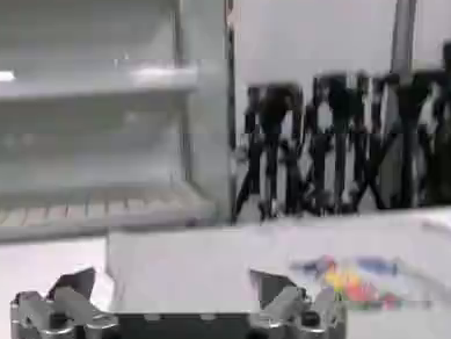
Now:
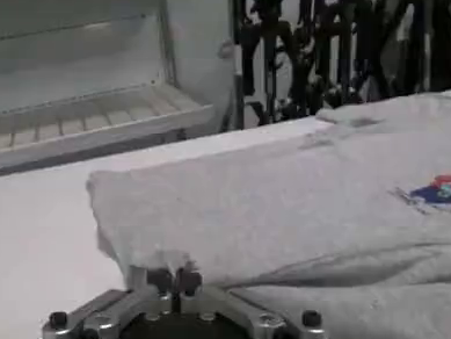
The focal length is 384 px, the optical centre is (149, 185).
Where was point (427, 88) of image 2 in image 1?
[415, 203]
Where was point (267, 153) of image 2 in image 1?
[231, 246]
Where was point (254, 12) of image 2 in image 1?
[260, 129]
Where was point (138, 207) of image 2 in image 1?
[126, 274]
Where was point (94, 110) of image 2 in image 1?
[118, 197]
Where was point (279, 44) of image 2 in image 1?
[280, 156]
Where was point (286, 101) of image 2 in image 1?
[284, 205]
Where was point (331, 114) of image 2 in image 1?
[292, 221]
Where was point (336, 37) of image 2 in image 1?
[332, 154]
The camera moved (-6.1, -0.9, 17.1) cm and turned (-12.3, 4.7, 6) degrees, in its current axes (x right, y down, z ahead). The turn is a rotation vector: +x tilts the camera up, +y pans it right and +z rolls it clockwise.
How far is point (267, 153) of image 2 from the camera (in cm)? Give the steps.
Match in image 1: (231, 246)
Lens distortion: small
Corrected for the turn = (231, 246) rotated by (12.3, -4.7, -6) degrees = (199, 156)
Disparity in x = 199 - 267 = -68 px
Pixels from centre = 199 - 149 = 50 px
Depth = (focal length × move right - pixels from centre × move ahead) / disparity = (384 × (-6.1) - 50 × 17.1) / (-68) = (-2342.4 - 855) / (-68) = -3197.4 / (-68) = 47.0 cm
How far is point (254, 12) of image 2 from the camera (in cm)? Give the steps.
Match in image 1: (260, 129)
Lens distortion: small
Corrected for the turn = (260, 129) rotated by (12.3, -4.7, -6) degrees = (221, 32)
Disparity in x = 221 - 254 = -33 px
Pixels from centre = 221 - 149 = 72 px
Depth = (focal length × move right - pixels from centre × move ahead) / disparity = (384 × (-6.1) - 72 × 17.1) / (-33) = (-2342.4 - 1231.2) / (-33) = -3573.6 / (-33) = 108.3 cm
